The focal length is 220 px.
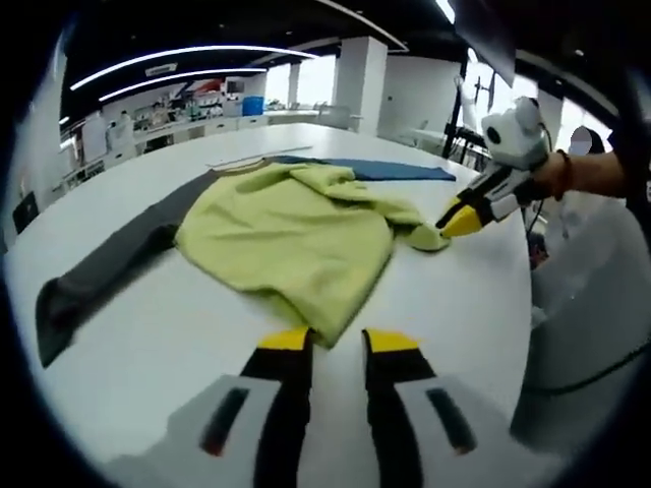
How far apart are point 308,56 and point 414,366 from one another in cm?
682.4

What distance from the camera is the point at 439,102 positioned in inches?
145.73

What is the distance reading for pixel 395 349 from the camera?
9.0cm

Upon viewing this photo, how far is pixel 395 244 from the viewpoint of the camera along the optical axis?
217 millimetres

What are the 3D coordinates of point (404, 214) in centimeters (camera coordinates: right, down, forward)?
(7.6, -2.7, 22.5)

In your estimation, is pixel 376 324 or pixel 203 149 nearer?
pixel 376 324

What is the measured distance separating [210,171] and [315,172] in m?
0.211

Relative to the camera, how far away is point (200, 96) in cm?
400.8

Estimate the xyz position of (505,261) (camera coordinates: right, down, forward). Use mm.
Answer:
(216, 29, 209)

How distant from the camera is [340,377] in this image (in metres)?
0.105

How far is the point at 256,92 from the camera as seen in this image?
17.093ft

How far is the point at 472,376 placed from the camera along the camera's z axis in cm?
10.1

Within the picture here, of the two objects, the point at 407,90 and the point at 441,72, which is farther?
the point at 407,90

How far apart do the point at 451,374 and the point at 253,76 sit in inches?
303.78

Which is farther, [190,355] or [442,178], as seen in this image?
[442,178]

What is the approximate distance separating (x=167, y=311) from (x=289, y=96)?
6.953 meters

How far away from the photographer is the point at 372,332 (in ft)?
0.353

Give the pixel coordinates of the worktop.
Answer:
(142, 337)
